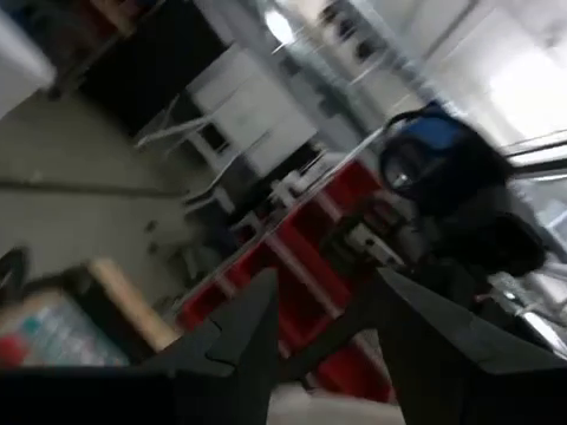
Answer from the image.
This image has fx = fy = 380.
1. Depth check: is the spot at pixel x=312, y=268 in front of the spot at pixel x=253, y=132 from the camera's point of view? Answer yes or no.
Yes
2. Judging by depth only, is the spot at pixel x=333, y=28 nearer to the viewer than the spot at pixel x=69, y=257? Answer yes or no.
No
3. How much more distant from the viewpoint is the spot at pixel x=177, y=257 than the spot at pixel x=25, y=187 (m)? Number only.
1.0
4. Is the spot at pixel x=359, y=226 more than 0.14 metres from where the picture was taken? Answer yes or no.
Yes
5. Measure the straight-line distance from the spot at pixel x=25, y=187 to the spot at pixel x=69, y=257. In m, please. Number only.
0.5
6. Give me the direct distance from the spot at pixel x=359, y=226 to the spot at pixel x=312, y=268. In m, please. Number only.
1.7
